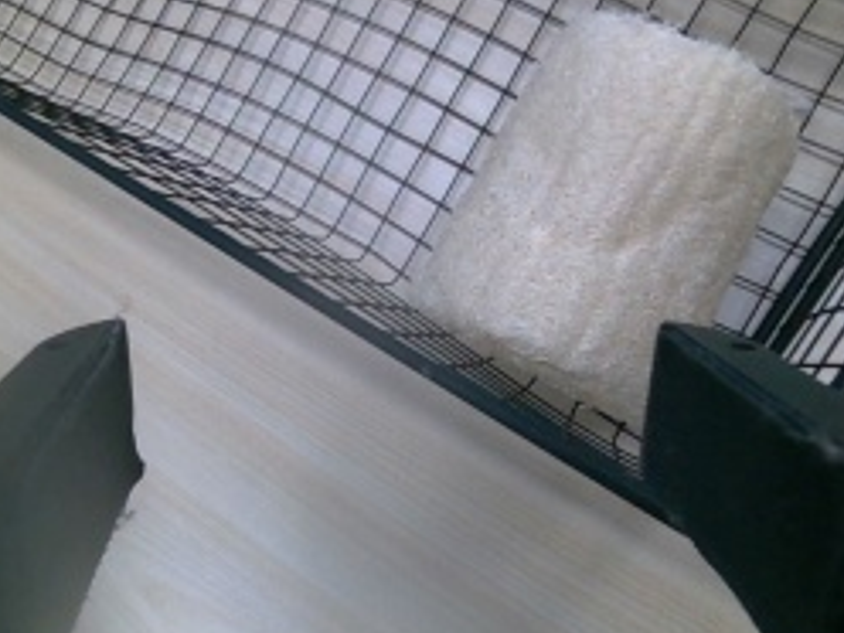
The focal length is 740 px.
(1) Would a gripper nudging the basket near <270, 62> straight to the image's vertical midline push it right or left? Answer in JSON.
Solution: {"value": "right"}
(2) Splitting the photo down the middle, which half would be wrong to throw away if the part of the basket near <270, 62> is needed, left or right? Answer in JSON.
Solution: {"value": "left"}
